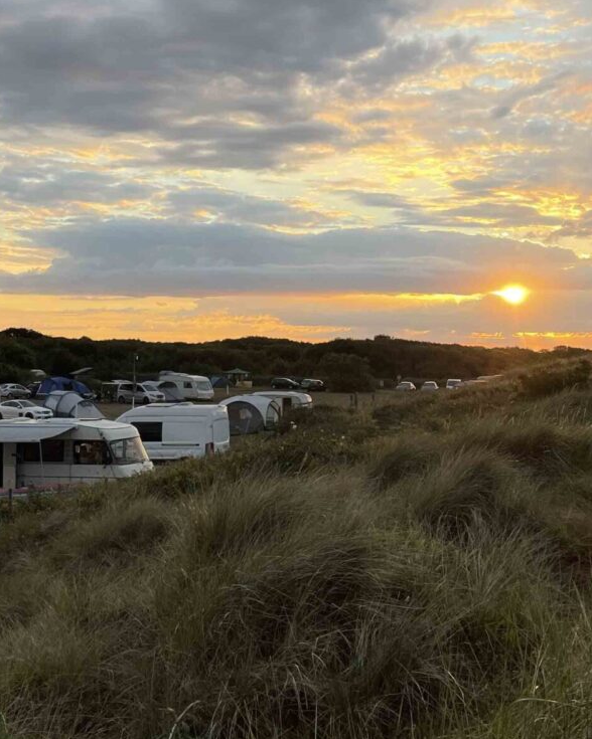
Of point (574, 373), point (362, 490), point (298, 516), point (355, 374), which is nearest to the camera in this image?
point (298, 516)

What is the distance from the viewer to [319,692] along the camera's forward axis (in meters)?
5.08

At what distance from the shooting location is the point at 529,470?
10.5m

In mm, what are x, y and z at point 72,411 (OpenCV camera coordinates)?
(-10106, 1889, 44081)

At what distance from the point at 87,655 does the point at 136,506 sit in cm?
601

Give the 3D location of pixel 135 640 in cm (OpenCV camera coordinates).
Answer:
(-97, 162, 606)

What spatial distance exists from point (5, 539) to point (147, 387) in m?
46.2

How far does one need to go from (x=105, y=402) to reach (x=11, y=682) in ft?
203

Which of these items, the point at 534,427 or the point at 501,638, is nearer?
the point at 501,638

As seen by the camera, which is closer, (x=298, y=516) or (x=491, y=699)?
(x=491, y=699)

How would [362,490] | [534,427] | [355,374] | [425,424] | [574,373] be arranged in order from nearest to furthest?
[362,490], [534,427], [425,424], [574,373], [355,374]

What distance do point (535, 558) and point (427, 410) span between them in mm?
21872

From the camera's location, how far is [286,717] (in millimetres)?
5119

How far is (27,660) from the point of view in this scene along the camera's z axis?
5828mm

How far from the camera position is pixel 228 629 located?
5.74 m

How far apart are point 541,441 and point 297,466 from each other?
125 inches

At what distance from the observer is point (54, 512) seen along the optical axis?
49.6ft

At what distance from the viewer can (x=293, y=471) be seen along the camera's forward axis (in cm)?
1292

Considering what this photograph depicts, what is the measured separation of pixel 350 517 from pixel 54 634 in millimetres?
2189

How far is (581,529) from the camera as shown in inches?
330

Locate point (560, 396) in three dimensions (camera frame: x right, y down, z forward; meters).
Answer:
(5.65, 0.54, 21.44)

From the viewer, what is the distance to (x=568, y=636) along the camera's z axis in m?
4.89
